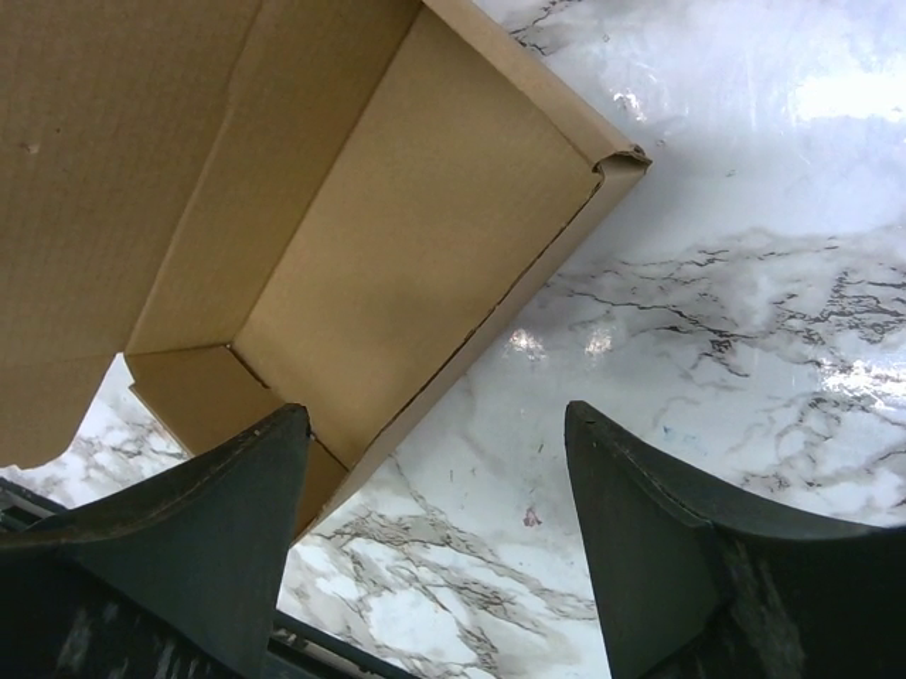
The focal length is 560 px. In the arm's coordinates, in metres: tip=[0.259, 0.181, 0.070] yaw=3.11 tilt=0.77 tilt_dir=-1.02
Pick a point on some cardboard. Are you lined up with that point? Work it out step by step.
Cardboard: at (281, 201)
Spot straight below the gripper: (514, 361)
Gap right in the image ≈ -0.087 m
Gap up in the image ≈ 0.056 m
Image right, in the arm's axes = (cos(yaw), sin(yaw)) = (cos(3.11), sin(3.11)) = (-1.000, 0.032)
Image up, in the arm's axes = (-sin(yaw), cos(yaw)) = (-0.032, -1.000)
Move = gap right · image right + gap up · image up = -0.087 · (-1.000, 0.032) + 0.056 · (-0.032, -1.000) = (0.085, -0.059) m
Target = tip + move = (0.259, 0.181) + (0.085, -0.059) = (0.344, 0.122) m
Distance to move = √(0.085² + (-0.059)²) = 0.103 m
Lined up (within 0.02 m)? 0.103 ≥ 0.02, so no
